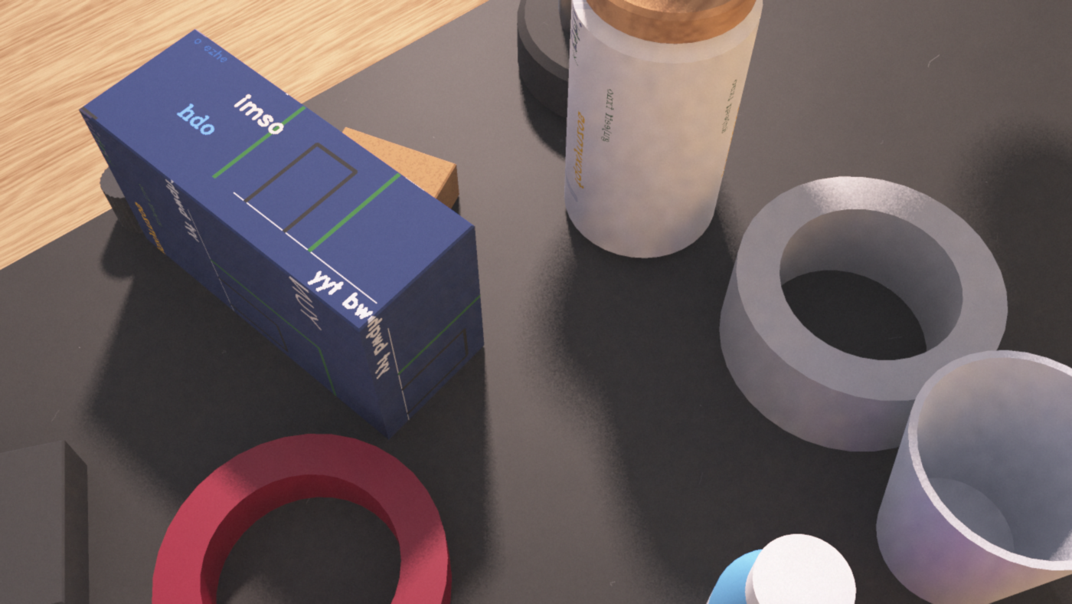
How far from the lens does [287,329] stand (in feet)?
1.467

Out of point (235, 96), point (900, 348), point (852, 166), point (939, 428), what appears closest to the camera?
point (939, 428)

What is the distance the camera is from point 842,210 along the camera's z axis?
0.464 m

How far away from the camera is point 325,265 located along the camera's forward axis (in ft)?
1.292

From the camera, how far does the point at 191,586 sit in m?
0.399

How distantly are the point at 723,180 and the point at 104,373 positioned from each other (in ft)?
1.014

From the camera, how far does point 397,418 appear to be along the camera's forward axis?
45.1 cm

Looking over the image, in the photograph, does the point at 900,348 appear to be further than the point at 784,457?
Yes

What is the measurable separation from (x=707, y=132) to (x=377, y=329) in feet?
0.518

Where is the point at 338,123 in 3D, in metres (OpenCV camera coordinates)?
(-0.104, -0.094, 0.554)

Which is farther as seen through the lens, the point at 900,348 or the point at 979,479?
the point at 900,348

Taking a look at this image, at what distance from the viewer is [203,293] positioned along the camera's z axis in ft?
1.632

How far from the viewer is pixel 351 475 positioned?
423 mm

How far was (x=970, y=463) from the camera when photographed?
433 millimetres

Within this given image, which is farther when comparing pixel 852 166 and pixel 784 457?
pixel 852 166

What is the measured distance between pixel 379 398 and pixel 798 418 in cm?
17.5

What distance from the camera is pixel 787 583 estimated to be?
0.311m

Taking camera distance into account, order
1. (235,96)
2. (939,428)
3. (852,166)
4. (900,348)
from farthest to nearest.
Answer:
(852,166) > (900,348) > (235,96) > (939,428)

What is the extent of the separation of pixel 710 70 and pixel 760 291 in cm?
9.7

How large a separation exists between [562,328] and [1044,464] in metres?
0.207

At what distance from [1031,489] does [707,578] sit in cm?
13.2

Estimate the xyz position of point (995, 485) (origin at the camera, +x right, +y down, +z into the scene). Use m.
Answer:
(0.188, 0.075, 0.433)

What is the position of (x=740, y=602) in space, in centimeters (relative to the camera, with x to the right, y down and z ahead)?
(6.3, 9.3, 32.6)
